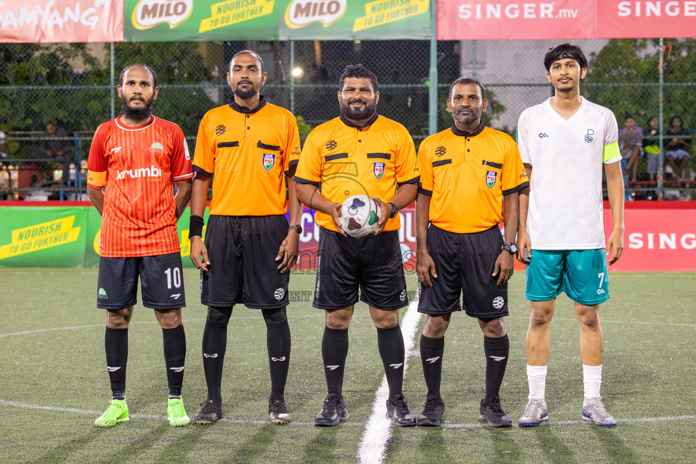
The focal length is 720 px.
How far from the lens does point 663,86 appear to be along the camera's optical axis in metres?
13.3

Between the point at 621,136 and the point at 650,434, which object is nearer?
the point at 650,434

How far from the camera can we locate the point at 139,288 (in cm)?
954

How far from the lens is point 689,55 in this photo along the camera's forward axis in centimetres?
1655

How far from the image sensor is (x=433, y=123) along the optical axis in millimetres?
12000

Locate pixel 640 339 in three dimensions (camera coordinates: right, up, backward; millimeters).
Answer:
(2722, -1000, -6695)

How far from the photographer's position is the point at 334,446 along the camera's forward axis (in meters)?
3.88

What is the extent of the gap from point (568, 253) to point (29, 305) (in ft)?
21.8

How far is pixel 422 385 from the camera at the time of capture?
5.16m

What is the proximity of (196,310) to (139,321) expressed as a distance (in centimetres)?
84

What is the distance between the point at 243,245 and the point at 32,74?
46.9 ft

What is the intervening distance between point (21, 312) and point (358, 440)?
5.57 metres

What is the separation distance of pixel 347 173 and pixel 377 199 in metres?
0.27

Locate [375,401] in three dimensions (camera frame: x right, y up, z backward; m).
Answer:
(0.18, -1.12, -4.75)

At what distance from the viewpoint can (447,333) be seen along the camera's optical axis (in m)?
7.00

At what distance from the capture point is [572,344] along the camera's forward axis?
21.5ft

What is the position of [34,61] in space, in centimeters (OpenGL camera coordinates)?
(-739, 402, -1700)

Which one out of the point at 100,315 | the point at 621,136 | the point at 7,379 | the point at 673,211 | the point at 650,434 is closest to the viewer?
the point at 650,434

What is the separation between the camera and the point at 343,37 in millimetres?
12539

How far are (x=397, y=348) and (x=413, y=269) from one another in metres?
7.17

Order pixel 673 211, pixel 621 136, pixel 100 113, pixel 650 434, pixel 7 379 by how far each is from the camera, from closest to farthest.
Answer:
1. pixel 650 434
2. pixel 7 379
3. pixel 673 211
4. pixel 621 136
5. pixel 100 113

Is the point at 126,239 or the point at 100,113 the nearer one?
the point at 126,239

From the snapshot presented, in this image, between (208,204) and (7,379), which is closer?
(7,379)
